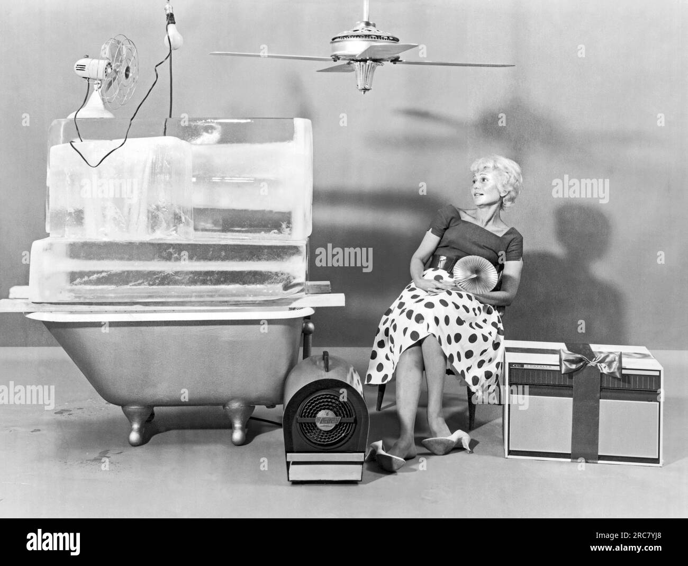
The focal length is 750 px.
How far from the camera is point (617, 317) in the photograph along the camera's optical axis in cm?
445

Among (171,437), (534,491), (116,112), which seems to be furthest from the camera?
(116,112)

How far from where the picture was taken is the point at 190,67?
4320mm

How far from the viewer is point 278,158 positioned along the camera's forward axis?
2920 millimetres

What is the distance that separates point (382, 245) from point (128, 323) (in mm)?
2084

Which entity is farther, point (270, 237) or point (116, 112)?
point (116, 112)

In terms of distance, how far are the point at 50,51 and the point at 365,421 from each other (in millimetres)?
3090

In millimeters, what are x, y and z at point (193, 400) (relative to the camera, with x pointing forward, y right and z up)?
(2801, -564, -439)

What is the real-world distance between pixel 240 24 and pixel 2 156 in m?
1.59

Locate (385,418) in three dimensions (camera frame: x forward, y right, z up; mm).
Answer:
(3316, 185, -603)

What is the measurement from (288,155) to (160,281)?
70cm

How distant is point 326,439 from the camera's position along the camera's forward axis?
2547mm

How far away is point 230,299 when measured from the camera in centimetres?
273

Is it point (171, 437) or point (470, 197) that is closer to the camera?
point (171, 437)

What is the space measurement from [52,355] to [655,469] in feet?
10.7

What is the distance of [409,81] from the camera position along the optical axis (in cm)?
435

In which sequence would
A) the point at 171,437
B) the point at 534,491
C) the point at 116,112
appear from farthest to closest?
the point at 116,112 → the point at 171,437 → the point at 534,491

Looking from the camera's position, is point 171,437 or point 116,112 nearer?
point 171,437

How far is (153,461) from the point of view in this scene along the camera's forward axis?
274cm

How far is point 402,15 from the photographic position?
4293mm

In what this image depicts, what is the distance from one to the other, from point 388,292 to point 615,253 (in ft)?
4.47

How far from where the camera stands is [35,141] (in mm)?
4355

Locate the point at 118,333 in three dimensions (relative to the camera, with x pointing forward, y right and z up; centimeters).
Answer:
(266, -81, -18)
